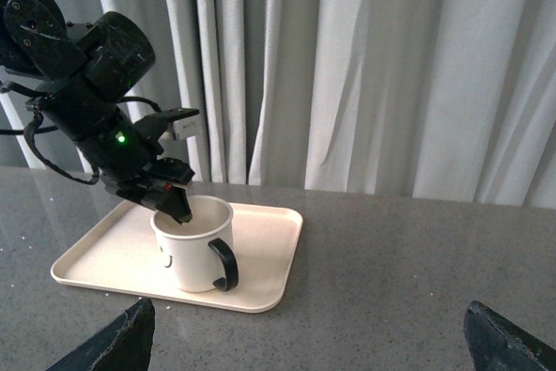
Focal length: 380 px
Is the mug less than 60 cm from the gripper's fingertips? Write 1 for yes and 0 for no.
1
